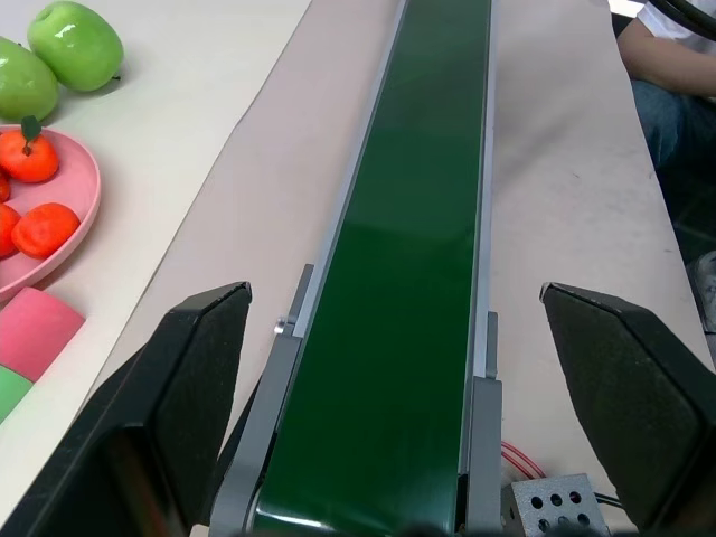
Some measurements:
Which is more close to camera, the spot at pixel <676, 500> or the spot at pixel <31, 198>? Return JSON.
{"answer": "spot at pixel <676, 500>"}
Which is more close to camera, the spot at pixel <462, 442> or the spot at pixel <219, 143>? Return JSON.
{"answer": "spot at pixel <462, 442>"}
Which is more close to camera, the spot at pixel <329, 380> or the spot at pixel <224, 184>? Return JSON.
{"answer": "spot at pixel <329, 380>"}
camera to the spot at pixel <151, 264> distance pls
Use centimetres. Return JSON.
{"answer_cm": 32.8}
